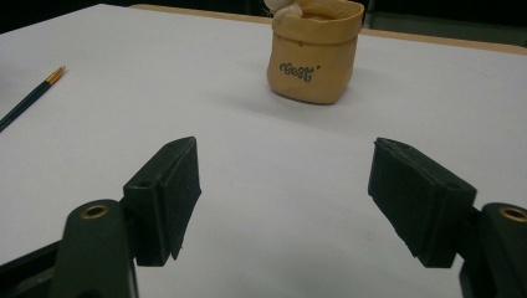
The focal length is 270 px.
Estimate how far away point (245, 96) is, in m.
0.28
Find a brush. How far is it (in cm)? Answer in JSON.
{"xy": [30, 98], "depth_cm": 28.6}
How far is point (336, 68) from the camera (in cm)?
23.2
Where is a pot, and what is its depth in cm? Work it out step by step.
Pixel: (313, 51)
Edge pixels: (272, 45), (355, 54)
Apparent size = √((355 − 272)² + (54 − 45)²) = 83 px
Actual size ≈ 7.3 cm
Depth = focal length × actual size ÷ apparent size = 270 × 7.3 ÷ 83 = 23.7 cm
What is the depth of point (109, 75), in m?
0.33
